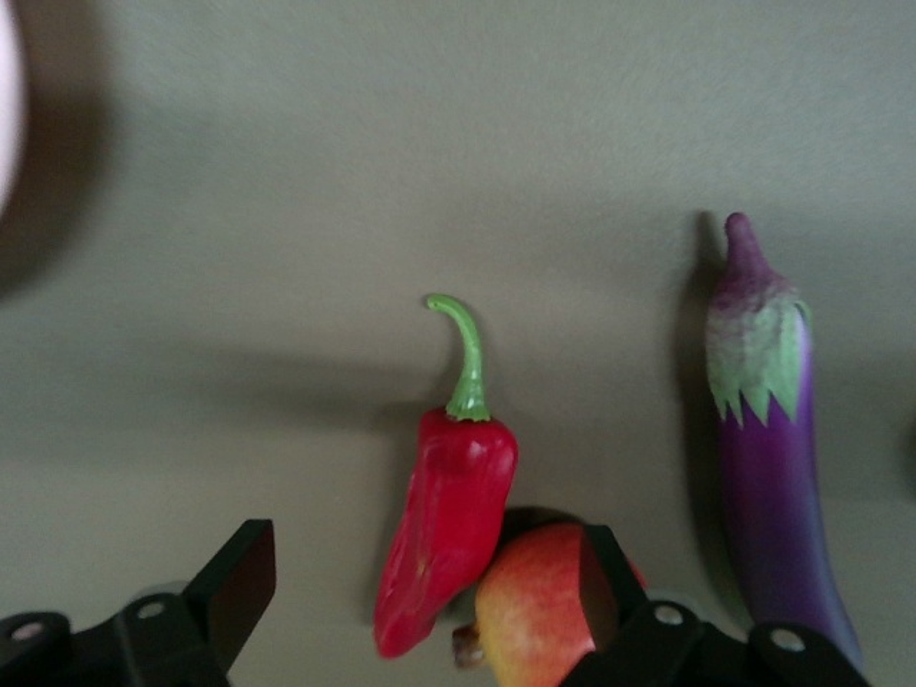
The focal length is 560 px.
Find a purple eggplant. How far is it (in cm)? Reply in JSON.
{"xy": [759, 325], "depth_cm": 19.7}
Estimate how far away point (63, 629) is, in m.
0.101
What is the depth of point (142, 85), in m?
0.187
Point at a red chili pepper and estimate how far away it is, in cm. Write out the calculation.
Position in the image: (444, 544)
Endpoints: (413, 476), (508, 492)
Apparent span = sqrt((508 - 413)^2 + (492 - 476)^2) = 96 px
Real span ≈ 3.9 cm
Depth = focal length * real span / apparent span = 560 * 3.9 / 96 = 22.8 cm
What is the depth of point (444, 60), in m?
0.190
